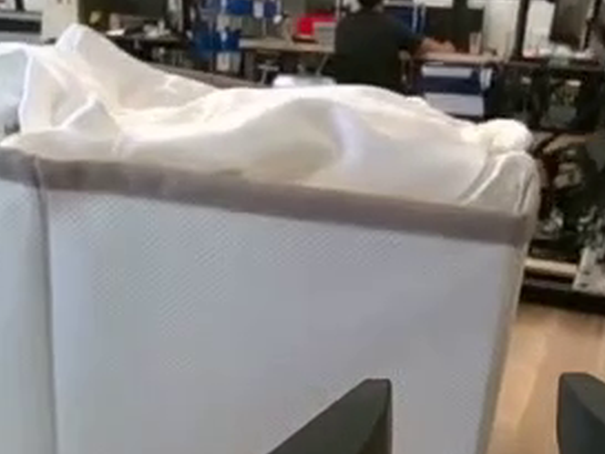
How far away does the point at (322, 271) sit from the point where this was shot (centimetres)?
About 23.1cm.
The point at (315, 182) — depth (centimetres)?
About 29.7cm.
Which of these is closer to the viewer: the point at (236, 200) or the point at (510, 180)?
The point at (236, 200).
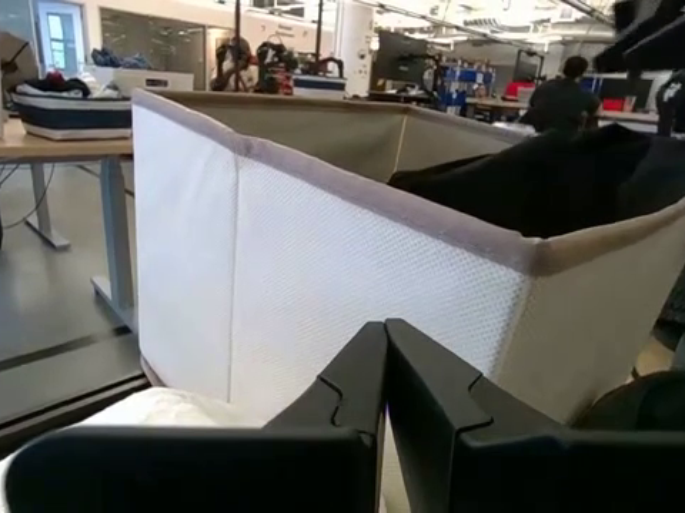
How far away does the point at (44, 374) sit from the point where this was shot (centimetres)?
About 163.5cm.
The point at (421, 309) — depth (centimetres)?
About 17.4cm.
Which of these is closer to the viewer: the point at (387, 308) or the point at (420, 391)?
The point at (420, 391).
